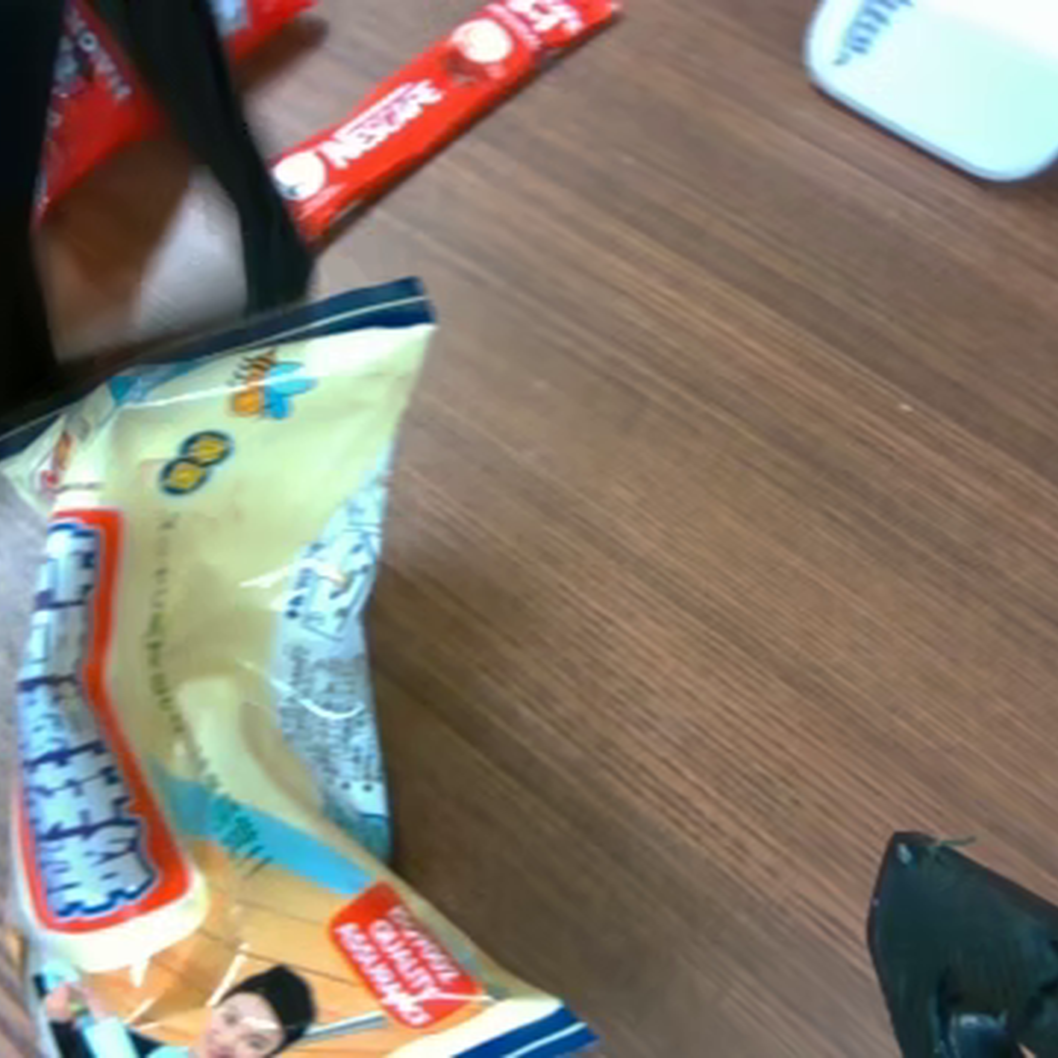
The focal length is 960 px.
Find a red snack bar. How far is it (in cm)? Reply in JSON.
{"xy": [477, 63], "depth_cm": 33.0}
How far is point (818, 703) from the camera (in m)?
0.264
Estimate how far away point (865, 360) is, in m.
0.299
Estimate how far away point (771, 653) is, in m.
0.269
